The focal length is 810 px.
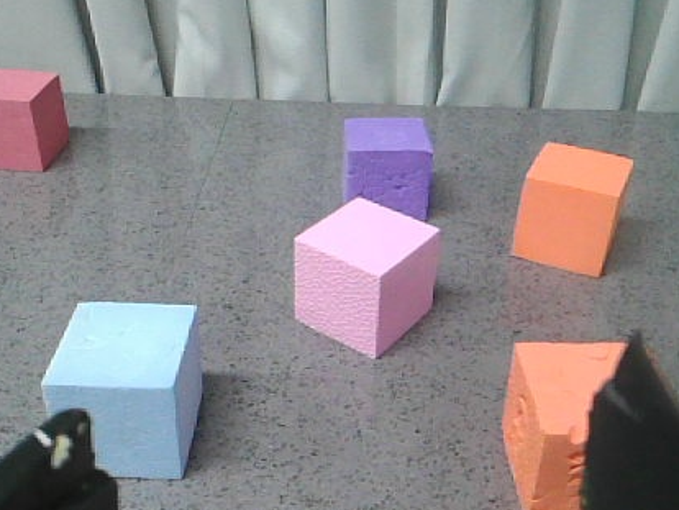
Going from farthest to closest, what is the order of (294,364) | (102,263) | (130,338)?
(102,263) → (294,364) → (130,338)

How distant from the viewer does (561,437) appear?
340 mm

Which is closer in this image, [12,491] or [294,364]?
[12,491]

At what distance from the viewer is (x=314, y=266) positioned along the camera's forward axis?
1.503 ft

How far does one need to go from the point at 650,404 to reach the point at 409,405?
0.336 metres

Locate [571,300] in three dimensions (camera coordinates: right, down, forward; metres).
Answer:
(0.146, 0.029, 0.514)

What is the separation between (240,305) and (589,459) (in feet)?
1.308

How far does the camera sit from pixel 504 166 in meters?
0.666

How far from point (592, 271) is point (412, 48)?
30.6 cm

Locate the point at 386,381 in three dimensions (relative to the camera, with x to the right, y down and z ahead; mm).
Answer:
(26, 70, 448)

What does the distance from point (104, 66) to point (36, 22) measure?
0.224 feet

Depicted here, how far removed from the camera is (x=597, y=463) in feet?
0.359

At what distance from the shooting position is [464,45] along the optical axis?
2.406ft

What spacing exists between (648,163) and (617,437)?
2.040ft

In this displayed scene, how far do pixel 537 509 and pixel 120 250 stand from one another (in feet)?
1.052

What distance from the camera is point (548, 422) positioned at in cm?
34.5

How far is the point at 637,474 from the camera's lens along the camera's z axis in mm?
98

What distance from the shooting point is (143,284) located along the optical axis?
1.693 feet

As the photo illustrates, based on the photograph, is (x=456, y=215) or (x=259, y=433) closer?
(x=259, y=433)

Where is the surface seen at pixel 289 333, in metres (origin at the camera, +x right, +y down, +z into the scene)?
(-0.030, 0.047, 0.480)

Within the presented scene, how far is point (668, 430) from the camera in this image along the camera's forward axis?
9.7 cm

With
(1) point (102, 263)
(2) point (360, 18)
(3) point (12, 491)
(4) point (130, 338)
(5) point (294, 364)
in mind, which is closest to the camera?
(3) point (12, 491)

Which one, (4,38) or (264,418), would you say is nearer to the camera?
(264,418)
